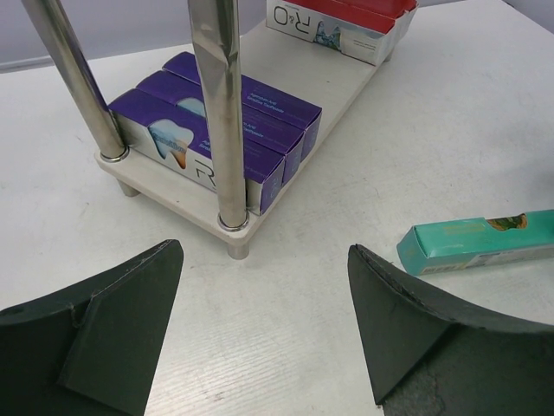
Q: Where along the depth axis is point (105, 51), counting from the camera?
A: 59.2 cm
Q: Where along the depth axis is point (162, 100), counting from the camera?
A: 34.4 cm
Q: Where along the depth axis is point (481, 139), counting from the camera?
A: 50.0 cm
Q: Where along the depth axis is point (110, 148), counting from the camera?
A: 35.0 cm
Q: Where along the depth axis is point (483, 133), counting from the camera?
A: 50.6 cm
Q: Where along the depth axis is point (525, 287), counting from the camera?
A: 36.8 cm
